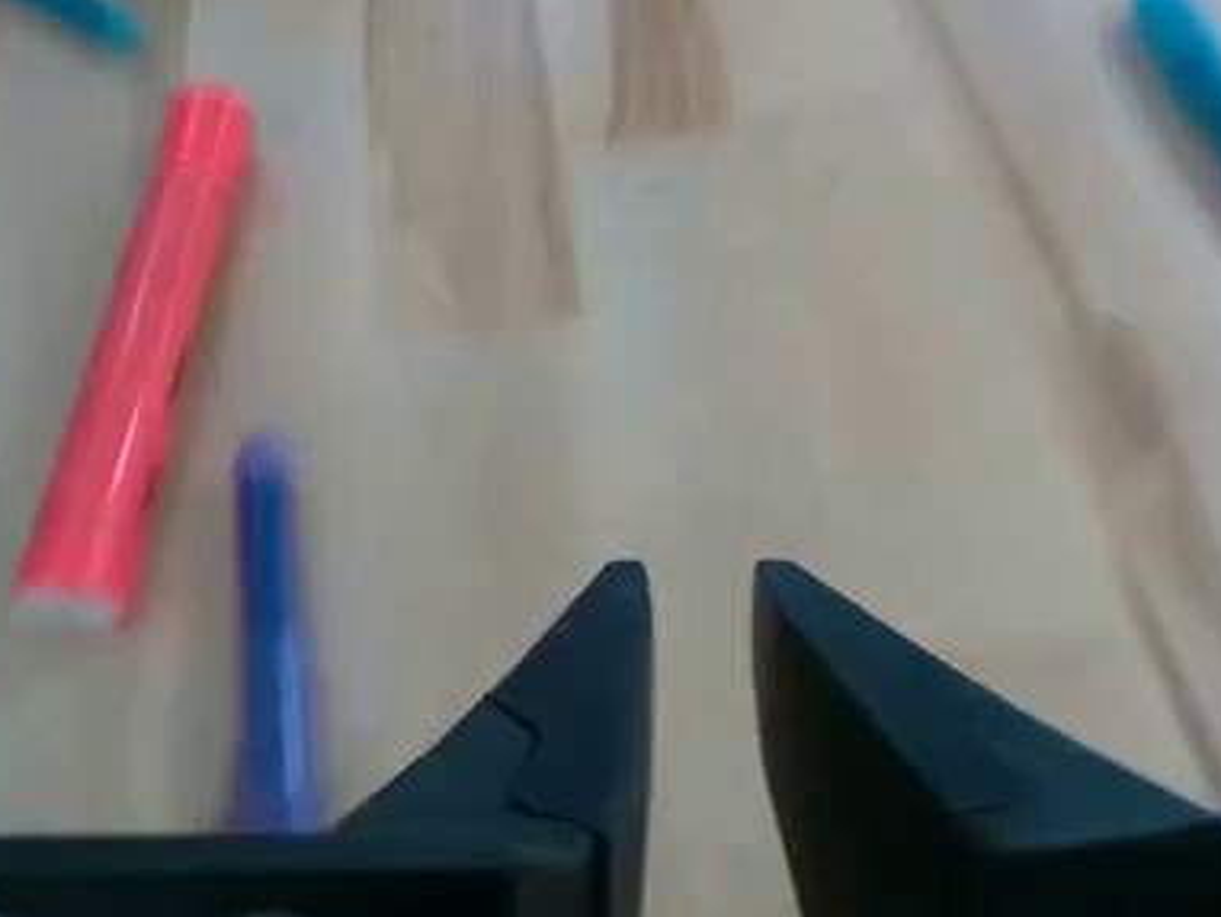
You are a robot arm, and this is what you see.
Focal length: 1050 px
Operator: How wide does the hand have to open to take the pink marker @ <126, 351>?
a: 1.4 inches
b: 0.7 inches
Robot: b
